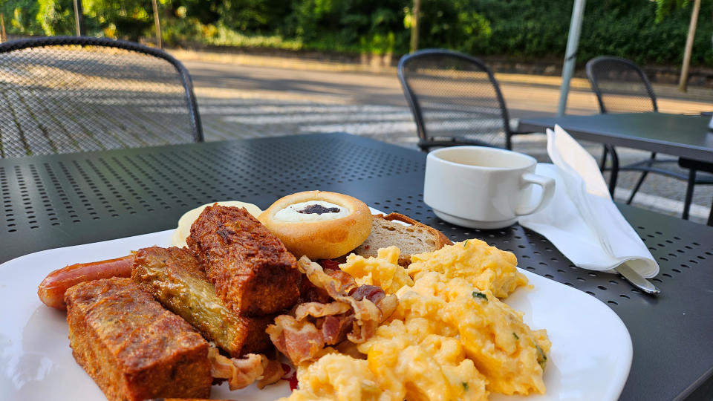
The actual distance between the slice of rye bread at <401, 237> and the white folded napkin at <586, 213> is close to 14.6 cm.
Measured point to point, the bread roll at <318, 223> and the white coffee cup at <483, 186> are 14.6 cm apart.
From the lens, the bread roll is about 43.1 cm away.
